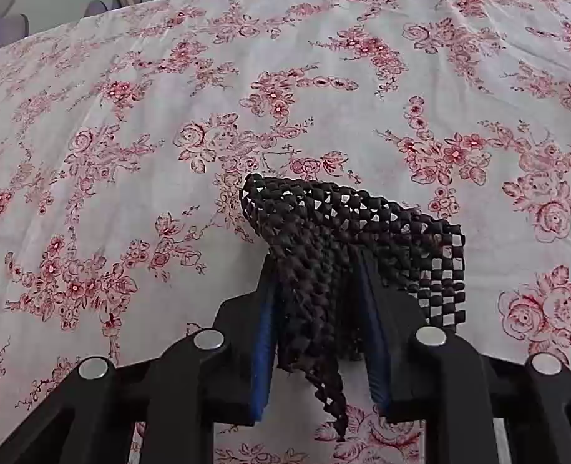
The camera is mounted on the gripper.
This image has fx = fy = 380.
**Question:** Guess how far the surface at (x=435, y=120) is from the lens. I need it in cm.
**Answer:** Around 16.7 cm

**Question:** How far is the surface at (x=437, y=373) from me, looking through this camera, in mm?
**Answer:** Around 69 mm

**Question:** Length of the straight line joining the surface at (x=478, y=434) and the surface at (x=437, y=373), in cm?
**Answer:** Around 1.8 cm

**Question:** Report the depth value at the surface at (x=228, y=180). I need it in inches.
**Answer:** Around 6.6 in

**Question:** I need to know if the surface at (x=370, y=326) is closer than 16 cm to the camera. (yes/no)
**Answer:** Yes

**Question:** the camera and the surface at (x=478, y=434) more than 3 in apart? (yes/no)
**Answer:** No

